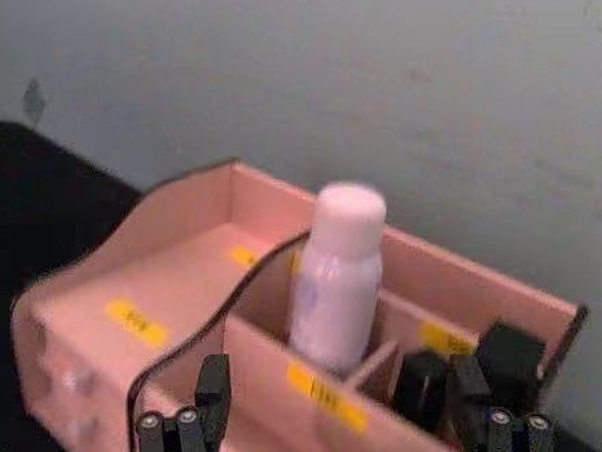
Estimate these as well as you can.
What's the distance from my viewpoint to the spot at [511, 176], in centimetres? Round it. ~38 centimetres
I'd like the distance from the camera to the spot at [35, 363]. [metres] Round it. ~0.35 metres
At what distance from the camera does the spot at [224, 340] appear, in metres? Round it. ~0.32 metres
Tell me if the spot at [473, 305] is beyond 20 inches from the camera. no
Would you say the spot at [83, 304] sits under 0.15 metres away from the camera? no
